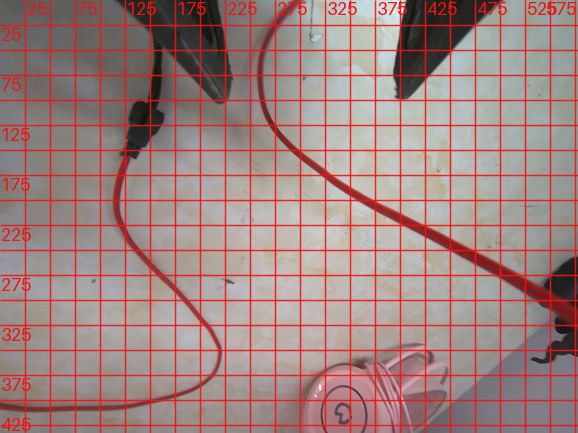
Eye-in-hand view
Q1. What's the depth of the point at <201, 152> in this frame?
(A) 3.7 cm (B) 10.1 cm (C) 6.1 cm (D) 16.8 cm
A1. D

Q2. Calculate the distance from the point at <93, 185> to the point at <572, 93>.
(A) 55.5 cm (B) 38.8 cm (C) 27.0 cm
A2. B

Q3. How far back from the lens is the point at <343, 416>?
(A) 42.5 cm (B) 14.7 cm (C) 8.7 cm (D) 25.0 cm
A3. D

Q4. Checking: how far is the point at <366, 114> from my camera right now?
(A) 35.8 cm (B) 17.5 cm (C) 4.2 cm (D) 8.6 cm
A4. B

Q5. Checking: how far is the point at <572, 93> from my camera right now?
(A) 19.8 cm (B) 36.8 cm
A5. A

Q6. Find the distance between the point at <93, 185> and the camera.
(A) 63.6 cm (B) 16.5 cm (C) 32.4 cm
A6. B

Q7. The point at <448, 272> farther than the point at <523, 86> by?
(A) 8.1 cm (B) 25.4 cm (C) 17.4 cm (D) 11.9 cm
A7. A

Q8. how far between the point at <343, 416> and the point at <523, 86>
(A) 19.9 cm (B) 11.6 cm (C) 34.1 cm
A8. C

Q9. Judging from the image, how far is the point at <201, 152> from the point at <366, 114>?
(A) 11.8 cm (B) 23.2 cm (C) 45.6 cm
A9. A

